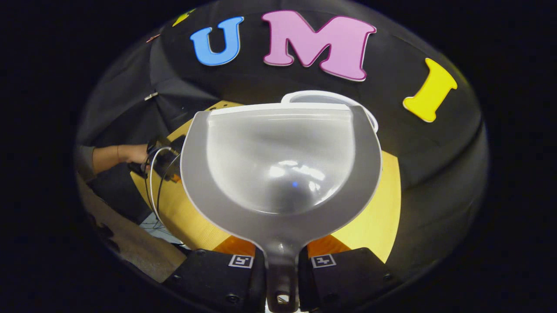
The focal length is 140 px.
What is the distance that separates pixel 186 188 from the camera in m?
0.104

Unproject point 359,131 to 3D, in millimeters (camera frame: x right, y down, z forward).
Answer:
(94, -38, 140)

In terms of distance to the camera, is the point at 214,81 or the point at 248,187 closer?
the point at 248,187

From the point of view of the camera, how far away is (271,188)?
14.7cm

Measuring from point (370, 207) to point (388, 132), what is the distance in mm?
349

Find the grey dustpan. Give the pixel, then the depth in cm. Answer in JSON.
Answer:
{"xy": [280, 165], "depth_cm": 15.3}

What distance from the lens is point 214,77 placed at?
22.20 inches

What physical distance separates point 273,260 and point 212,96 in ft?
3.187

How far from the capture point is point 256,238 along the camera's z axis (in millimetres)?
92

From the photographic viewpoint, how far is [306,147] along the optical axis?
0.151 meters

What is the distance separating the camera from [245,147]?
155 millimetres

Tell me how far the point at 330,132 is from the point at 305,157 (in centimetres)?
4.3

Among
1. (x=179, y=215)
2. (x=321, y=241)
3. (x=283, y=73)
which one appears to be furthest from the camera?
(x=283, y=73)

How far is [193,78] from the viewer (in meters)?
0.606

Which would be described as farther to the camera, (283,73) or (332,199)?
(283,73)

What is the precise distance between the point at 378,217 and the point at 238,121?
1.569 feet

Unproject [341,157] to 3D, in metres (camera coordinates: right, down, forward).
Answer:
(0.070, -0.004, 0.145)

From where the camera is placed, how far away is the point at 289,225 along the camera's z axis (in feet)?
0.375
